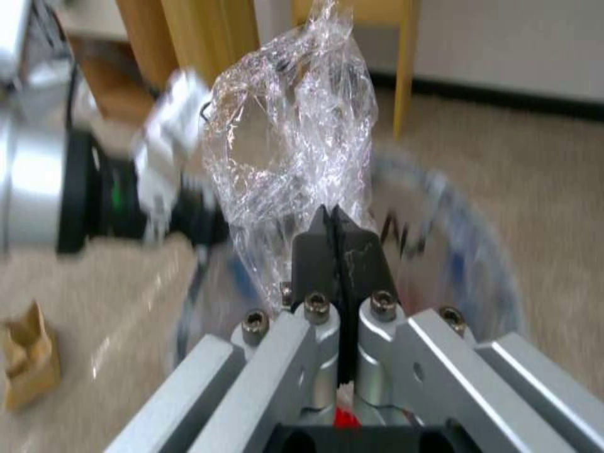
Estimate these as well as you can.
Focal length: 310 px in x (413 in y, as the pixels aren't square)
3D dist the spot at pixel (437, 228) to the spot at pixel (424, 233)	1.2 centimetres.
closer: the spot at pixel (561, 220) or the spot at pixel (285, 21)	The spot at pixel (561, 220).
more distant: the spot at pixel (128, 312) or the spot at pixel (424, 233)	The spot at pixel (128, 312).
